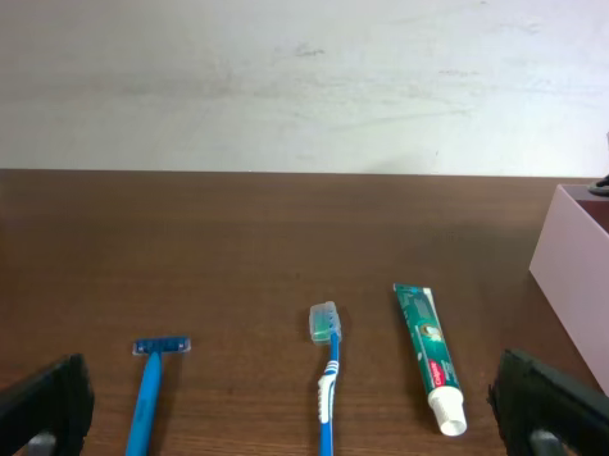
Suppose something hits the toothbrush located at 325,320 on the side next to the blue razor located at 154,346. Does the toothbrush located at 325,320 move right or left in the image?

Right

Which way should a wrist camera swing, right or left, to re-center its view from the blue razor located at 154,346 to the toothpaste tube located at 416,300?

Right

